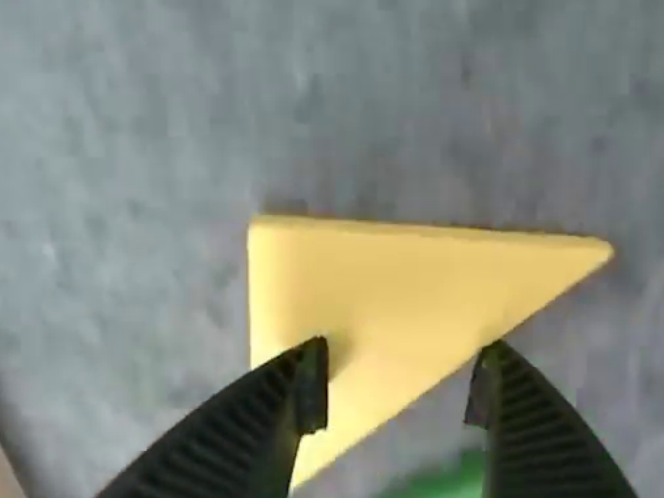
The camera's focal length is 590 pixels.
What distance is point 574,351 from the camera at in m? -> 0.123
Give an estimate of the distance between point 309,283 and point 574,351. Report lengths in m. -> 0.058
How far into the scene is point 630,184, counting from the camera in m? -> 0.113
